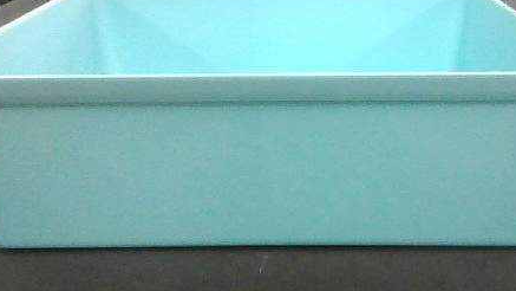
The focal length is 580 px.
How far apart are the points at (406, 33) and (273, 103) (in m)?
0.249
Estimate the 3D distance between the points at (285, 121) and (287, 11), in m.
0.230
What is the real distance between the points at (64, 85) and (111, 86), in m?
0.022
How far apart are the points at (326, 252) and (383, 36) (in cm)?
24.0
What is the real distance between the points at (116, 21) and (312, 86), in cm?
28.8
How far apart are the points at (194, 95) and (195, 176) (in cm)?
4.5
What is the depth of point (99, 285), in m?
0.288
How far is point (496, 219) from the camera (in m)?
0.300
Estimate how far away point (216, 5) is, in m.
0.484
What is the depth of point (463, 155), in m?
0.283
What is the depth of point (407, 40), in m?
0.492
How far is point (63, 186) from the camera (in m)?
0.294
